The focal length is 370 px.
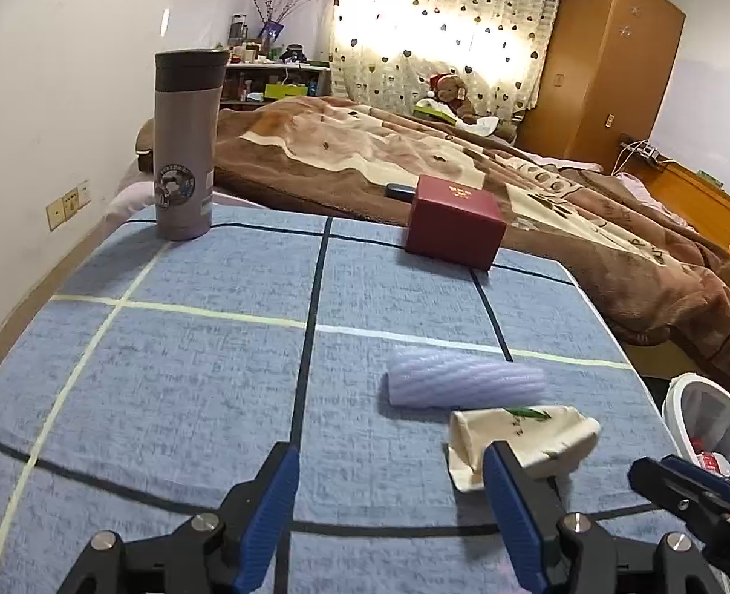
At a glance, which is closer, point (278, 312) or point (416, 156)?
point (278, 312)

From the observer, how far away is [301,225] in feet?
1.347

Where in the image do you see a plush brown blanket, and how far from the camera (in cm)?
(606, 226), 95.5 cm

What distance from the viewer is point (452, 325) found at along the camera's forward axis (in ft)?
1.013

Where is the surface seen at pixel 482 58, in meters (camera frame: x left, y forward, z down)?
(-0.778, 2.150, -1.724)

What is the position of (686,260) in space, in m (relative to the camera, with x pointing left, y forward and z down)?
(-0.995, 0.846, -0.163)

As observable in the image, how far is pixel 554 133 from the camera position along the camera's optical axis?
76.78 inches

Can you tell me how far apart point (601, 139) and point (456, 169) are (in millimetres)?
1478

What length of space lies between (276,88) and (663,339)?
7.458ft

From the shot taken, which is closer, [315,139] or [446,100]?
[315,139]

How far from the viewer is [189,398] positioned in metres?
0.205

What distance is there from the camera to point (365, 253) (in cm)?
38.5

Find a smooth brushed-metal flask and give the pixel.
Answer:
(186, 148)

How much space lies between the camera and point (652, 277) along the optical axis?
686 millimetres

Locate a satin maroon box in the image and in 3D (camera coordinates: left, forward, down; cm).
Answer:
[455,229], at (-9.4, 37.9, -7.2)

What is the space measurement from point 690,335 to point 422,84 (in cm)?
230.7

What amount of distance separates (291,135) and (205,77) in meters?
0.581

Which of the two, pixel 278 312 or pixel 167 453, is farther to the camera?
pixel 278 312

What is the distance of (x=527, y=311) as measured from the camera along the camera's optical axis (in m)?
0.350

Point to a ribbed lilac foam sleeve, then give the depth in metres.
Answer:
(464, 384), 0.223 metres

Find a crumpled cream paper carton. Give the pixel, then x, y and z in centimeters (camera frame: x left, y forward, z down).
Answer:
[522,438], at (-9.5, 19.9, 8.4)

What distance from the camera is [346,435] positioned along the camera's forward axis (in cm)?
20.4
